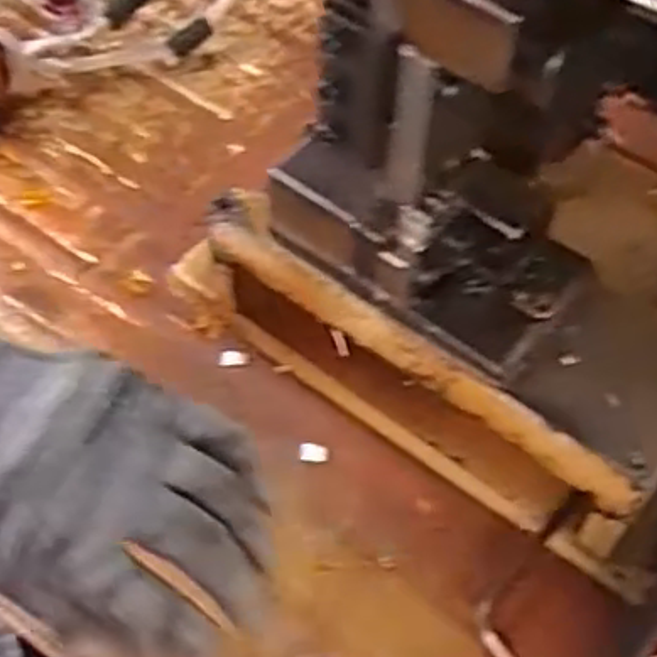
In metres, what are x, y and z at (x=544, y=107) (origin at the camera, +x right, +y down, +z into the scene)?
(0.085, -0.087, 0.412)

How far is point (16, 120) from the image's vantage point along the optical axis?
0.647 meters

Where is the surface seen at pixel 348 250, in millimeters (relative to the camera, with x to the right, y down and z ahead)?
(9, -34, 456)

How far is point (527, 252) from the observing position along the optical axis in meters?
0.470

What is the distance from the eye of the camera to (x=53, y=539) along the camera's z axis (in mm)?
311

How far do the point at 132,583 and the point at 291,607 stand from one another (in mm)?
162

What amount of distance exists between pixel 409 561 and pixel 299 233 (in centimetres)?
16.0

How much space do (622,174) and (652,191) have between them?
0.022m

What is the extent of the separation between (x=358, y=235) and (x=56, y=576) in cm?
19.9

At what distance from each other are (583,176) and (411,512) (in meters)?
0.220

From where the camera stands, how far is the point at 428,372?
0.462 meters

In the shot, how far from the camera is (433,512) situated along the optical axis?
1.610 ft

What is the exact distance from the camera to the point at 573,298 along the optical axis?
0.467 m

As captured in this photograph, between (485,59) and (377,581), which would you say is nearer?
(485,59)

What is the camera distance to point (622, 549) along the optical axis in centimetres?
46.3

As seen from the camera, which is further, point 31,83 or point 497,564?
point 31,83

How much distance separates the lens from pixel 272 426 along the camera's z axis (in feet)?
1.713

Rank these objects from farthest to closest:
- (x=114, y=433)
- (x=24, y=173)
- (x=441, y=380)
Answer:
(x=24, y=173)
(x=441, y=380)
(x=114, y=433)

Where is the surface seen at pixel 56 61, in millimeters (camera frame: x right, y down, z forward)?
(-171, -168, 667)

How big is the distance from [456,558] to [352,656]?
0.069m

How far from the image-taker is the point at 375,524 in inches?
19.20

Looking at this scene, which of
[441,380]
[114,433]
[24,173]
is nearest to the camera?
[114,433]

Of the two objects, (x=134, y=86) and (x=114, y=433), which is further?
(x=134, y=86)
